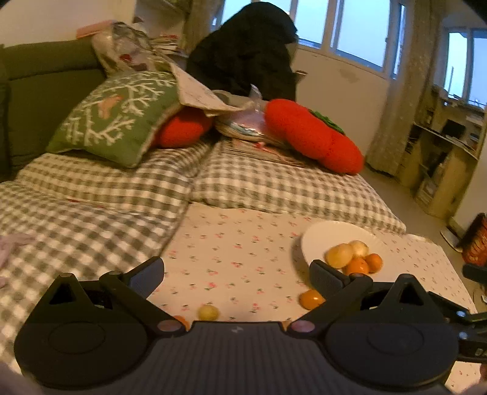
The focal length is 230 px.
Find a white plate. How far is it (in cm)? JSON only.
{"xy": [322, 236], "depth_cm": 42.3}
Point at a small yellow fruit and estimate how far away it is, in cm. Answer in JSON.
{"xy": [207, 313], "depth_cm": 27.3}
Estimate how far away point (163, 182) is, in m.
0.435
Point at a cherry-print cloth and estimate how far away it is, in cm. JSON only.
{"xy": [239, 261], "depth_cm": 38.6}
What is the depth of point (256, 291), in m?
0.335
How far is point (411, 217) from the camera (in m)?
1.413
